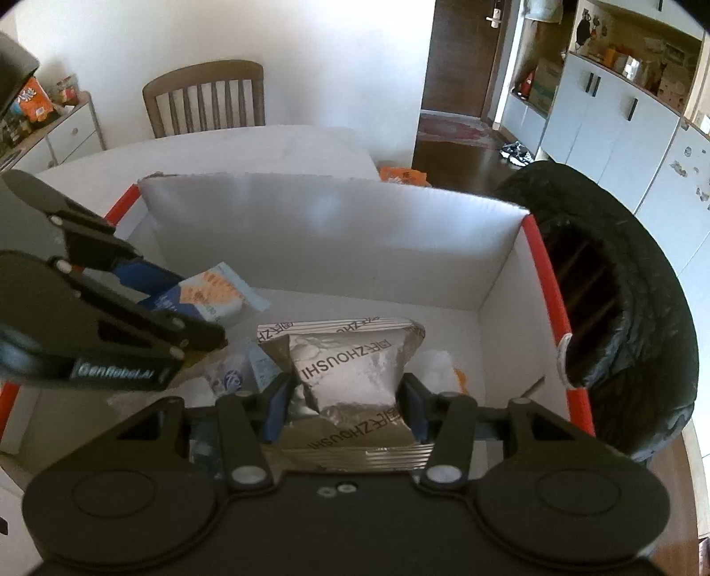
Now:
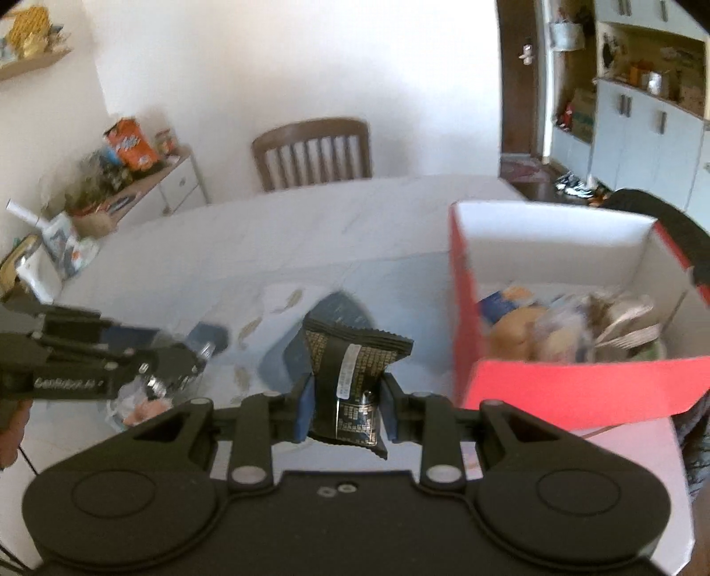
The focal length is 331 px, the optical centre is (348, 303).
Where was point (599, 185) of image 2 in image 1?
[548, 160]
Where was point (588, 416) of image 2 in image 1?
hidden
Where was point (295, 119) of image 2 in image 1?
[191, 61]
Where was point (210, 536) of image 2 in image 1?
on the gripper
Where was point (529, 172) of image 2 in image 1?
[474, 135]
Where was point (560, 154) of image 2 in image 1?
[512, 122]
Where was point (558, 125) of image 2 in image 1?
[515, 93]
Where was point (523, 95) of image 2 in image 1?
[483, 57]
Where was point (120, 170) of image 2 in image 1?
[20, 122]
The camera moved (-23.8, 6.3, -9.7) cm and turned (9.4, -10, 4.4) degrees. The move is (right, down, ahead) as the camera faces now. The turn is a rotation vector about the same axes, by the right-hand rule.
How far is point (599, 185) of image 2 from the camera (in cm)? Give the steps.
Same point in image 1: (548, 160)
Lens distortion: too large to triangulate
Estimated depth ≈ 190.1 cm
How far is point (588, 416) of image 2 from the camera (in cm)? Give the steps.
Same point in image 1: hidden, so can't triangulate
Estimated depth ≈ 21.3 cm
